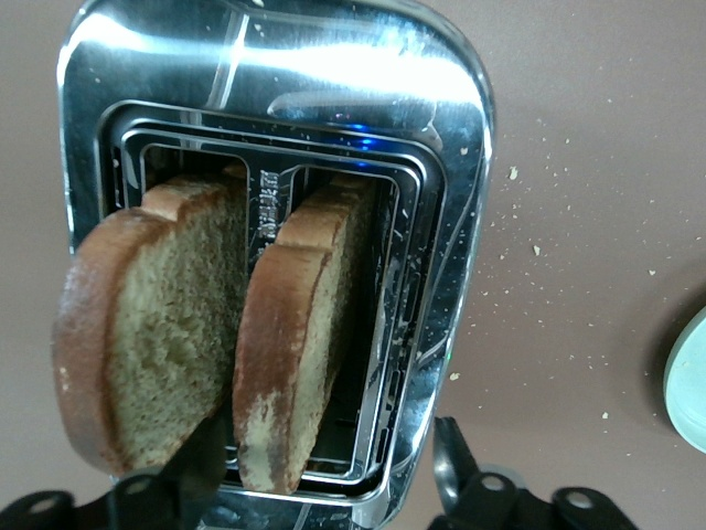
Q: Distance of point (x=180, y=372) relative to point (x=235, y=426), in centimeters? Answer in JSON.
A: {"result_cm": 4.4}
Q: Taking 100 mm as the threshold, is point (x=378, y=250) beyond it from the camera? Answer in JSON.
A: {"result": true}
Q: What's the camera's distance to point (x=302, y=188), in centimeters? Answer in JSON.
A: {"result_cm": 15.4}
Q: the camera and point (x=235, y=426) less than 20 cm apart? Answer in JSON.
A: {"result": true}
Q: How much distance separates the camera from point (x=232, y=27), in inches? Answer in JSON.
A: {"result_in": 5.0}
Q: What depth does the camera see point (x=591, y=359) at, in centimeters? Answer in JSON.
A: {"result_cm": 38.0}
